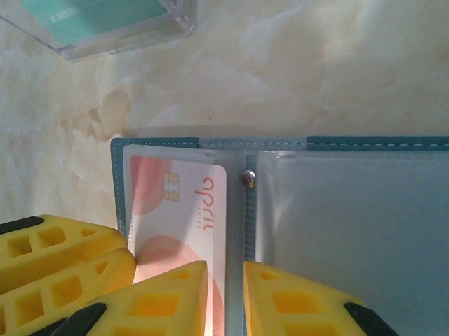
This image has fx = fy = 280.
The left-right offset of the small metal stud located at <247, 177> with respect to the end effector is 7 millimetres right.
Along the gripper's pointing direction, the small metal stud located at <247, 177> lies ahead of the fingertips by 17 millimetres.
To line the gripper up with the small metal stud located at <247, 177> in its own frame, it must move 28 millimetres up.
